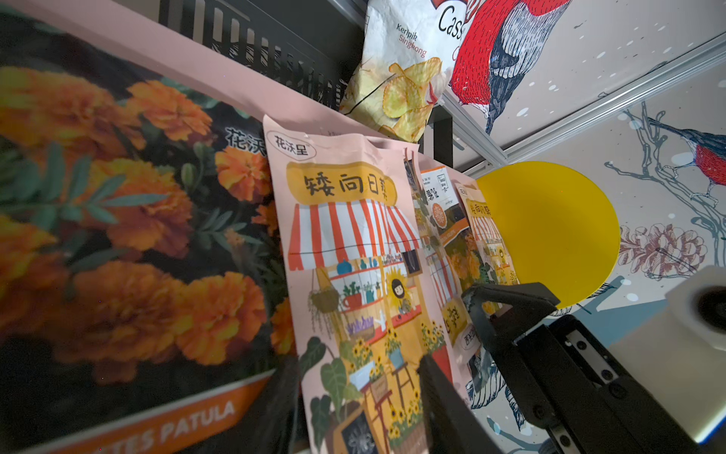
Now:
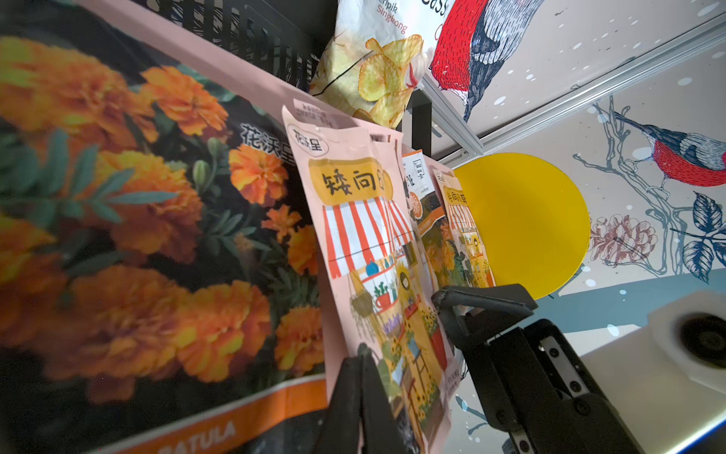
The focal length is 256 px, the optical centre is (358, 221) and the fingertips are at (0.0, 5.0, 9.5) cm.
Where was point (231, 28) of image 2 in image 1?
[275, 62]
